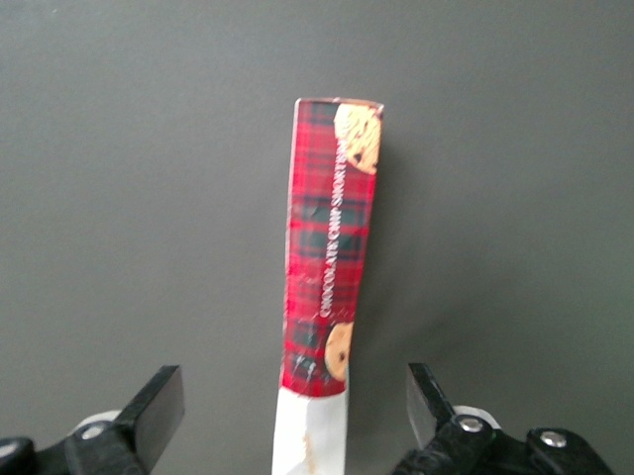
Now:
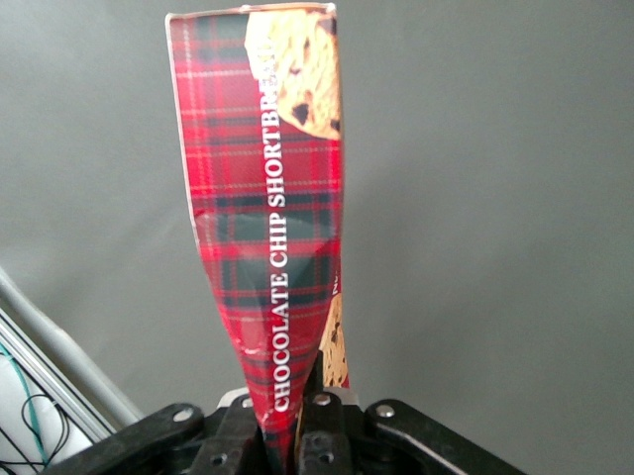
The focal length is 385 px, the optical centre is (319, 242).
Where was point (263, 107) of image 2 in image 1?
moved
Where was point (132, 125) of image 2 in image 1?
out of view
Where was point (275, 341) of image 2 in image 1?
moved
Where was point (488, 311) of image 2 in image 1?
[365, 273]
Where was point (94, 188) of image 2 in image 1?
out of view
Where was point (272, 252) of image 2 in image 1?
moved
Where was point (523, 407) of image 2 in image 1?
[395, 401]
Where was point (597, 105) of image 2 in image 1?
[554, 0]
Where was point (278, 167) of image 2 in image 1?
moved
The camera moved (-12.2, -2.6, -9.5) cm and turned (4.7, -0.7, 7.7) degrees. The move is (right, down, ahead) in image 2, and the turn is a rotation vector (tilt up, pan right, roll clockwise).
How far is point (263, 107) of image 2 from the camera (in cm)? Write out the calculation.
In image 1: it moved, so can't triangulate
Estimated depth ≈ 7.6 cm
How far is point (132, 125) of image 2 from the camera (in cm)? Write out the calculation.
In image 1: out of view, so can't triangulate
Estimated depth ≈ 35.7 cm
